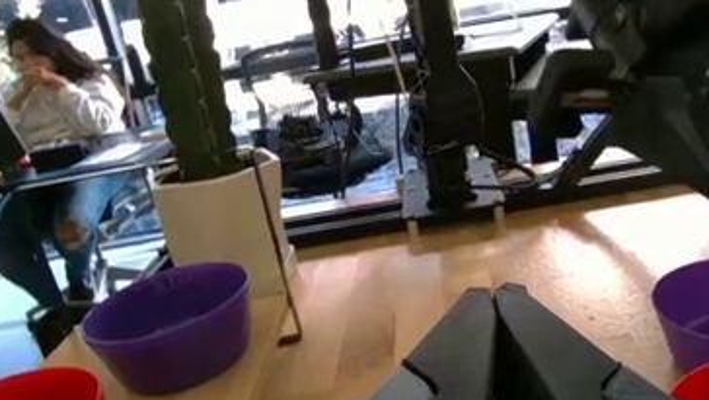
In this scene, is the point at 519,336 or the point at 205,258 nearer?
the point at 519,336

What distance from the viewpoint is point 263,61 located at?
3.29 metres

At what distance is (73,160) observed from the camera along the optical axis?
2.25 meters

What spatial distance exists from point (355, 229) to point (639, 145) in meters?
0.44

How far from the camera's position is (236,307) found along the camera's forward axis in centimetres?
48.9

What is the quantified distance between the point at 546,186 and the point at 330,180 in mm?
1764

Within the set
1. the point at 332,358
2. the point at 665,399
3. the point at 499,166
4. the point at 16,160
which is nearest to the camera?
the point at 665,399

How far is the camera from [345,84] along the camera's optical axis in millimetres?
1317

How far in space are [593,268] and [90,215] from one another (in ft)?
7.60

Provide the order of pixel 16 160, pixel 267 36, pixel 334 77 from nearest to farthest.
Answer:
pixel 334 77 → pixel 16 160 → pixel 267 36

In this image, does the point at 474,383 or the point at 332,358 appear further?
the point at 332,358

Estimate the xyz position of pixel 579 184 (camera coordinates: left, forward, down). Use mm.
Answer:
(-288, 775, -20)

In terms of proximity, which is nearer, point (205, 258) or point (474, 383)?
point (474, 383)

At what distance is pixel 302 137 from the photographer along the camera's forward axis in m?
2.79

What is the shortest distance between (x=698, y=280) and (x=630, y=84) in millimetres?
171

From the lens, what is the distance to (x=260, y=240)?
0.65 metres

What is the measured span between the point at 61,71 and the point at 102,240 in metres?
0.70

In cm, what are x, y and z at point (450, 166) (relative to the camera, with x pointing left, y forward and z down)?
(-12.4, 79.4, -4.2)

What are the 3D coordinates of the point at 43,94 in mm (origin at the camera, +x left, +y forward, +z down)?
(1158, 2533, -396)

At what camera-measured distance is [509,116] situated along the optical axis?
3.844ft

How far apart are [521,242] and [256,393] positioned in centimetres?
35.2

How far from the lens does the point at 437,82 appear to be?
0.74 metres

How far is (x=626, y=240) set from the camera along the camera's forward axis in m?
0.64
